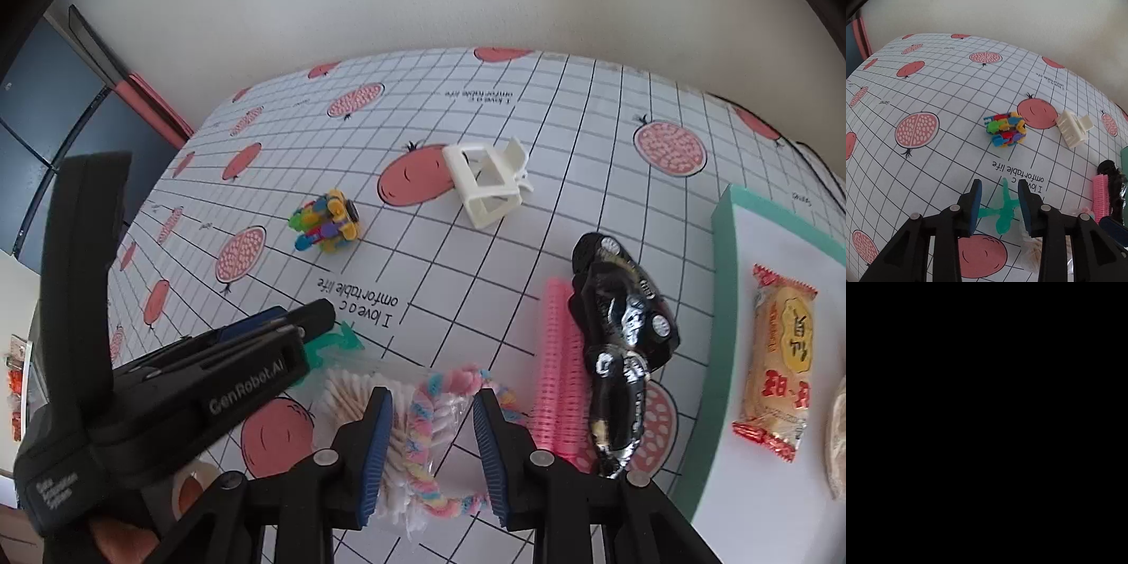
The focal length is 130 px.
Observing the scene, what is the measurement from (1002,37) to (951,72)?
0.898ft

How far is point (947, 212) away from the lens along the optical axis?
0.071 meters

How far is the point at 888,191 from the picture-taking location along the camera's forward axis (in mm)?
128

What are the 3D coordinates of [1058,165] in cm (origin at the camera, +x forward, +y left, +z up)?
(15.7, -9.4, -3.2)

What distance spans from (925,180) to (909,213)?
0.047 meters

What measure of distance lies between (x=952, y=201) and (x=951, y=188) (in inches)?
0.61

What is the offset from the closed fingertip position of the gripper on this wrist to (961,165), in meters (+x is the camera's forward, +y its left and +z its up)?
(0.024, 0.041, 0.015)

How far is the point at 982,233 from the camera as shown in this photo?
11.8 centimetres

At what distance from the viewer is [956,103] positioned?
0.631ft

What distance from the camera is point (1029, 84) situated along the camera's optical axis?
0.224 m

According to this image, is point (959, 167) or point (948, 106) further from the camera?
point (948, 106)

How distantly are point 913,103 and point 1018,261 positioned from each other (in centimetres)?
26.7

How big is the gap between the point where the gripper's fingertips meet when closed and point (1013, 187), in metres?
0.026

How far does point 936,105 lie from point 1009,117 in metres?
0.115

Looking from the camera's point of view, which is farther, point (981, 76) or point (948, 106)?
point (981, 76)

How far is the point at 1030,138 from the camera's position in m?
0.172

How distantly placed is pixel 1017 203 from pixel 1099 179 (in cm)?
12.4

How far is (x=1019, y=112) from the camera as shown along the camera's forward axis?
0.191 m

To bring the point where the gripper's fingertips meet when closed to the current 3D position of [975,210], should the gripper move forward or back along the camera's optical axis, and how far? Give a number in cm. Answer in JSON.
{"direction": "back", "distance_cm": 4.5}

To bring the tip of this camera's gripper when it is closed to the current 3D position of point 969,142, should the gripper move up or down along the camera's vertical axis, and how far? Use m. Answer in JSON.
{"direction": "up", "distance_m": 0.041}

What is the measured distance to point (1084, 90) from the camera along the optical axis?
24.4cm

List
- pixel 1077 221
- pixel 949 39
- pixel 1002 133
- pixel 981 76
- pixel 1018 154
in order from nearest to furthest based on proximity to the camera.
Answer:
pixel 1077 221 < pixel 1002 133 < pixel 1018 154 < pixel 981 76 < pixel 949 39

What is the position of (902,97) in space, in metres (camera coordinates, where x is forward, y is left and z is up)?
(0.197, 0.155, 0.081)

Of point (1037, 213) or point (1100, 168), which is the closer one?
point (1037, 213)

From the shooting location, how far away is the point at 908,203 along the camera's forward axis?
12.6 centimetres

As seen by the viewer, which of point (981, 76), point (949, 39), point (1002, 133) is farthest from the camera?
point (949, 39)

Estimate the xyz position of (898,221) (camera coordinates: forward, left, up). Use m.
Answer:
(0.113, 0.112, -0.094)
